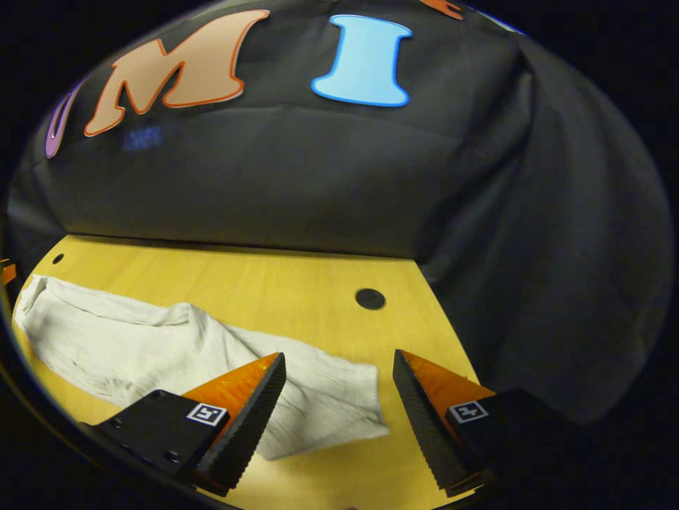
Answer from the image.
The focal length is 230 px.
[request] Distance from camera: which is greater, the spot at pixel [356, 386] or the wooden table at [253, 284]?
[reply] The wooden table at [253, 284] lies farther out.
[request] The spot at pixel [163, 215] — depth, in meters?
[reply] 0.344 meters or so.
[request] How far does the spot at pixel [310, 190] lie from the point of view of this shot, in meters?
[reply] That's 0.352 meters.
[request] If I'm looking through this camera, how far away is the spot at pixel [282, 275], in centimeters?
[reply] I'd estimate 40.9 centimeters.
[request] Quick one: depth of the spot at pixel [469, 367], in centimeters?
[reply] I'd estimate 27.0 centimeters.
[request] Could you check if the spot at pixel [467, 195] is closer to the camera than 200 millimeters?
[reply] No
